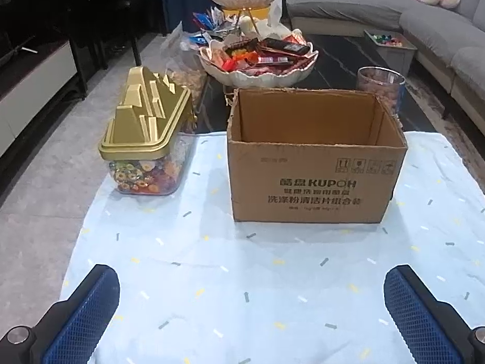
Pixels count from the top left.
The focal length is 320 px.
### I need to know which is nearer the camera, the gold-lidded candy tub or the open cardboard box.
the open cardboard box

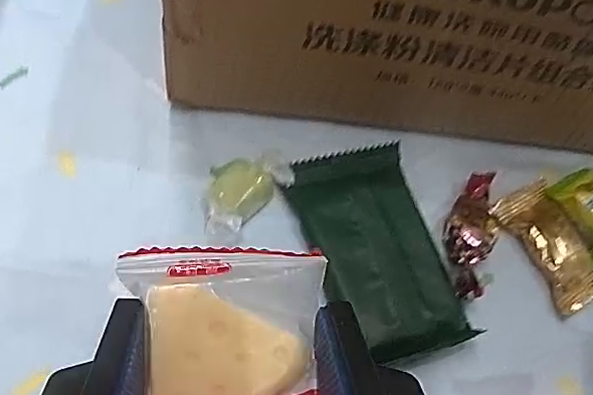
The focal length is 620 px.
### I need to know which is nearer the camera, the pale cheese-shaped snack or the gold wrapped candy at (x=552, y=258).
the pale cheese-shaped snack

